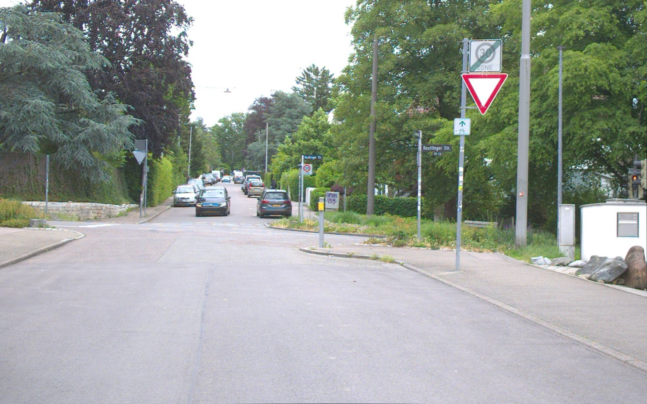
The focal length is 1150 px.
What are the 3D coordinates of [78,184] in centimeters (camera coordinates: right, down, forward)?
(-1202, -64, 5724)

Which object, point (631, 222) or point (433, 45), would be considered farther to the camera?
point (433, 45)

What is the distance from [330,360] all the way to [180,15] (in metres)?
63.2

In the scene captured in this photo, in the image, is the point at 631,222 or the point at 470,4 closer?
the point at 631,222

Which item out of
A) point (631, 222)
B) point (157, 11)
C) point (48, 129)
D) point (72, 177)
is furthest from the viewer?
point (157, 11)

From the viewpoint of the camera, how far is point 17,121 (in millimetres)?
54397

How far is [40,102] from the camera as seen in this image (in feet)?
172

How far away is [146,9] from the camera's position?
70.0 meters

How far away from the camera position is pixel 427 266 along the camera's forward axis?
2247 cm

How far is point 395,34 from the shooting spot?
5653 cm

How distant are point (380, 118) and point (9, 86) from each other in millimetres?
17360

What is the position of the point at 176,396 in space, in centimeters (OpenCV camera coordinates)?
(-105, 143, 832)

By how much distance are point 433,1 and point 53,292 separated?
4234 centimetres

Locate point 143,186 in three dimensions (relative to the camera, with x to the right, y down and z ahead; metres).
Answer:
(-12.08, -0.78, 78.20)

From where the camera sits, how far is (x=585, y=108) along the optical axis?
44931 mm

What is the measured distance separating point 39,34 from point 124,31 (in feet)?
56.8

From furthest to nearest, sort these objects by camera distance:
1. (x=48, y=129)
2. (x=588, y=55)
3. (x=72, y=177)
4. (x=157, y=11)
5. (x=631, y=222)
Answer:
(x=157, y=11)
(x=72, y=177)
(x=48, y=129)
(x=588, y=55)
(x=631, y=222)

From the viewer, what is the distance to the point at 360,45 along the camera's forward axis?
60356 millimetres

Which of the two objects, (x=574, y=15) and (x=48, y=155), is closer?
(x=574, y=15)

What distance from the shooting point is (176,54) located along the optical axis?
70.9 metres

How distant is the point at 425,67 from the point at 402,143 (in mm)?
3966

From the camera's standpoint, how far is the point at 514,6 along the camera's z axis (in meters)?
48.5

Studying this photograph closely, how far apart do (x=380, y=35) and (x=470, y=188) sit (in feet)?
30.0
